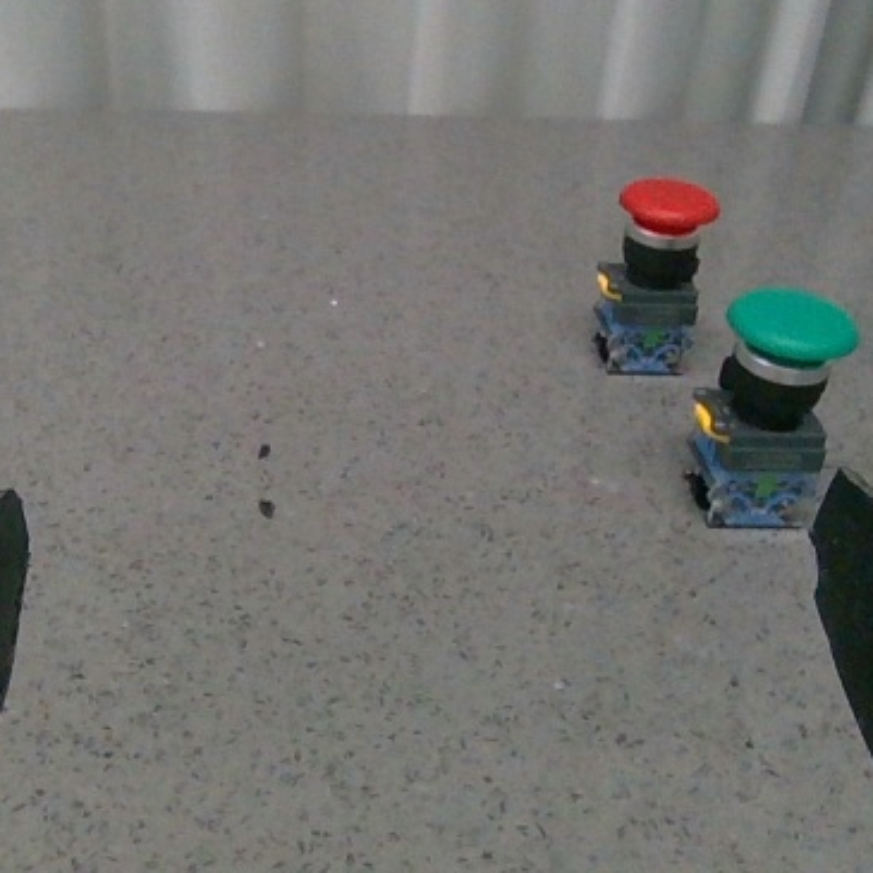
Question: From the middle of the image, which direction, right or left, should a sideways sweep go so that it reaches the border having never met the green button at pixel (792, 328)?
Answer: Left

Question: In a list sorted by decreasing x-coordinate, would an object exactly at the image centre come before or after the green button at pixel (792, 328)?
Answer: After

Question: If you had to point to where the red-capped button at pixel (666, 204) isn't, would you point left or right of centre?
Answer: Left

